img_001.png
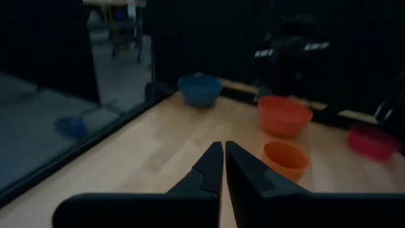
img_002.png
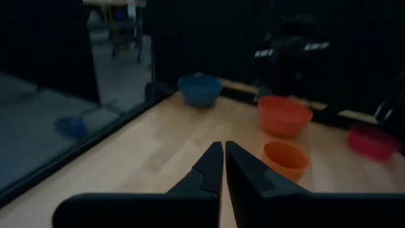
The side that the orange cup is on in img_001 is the right.
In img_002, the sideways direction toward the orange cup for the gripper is right.
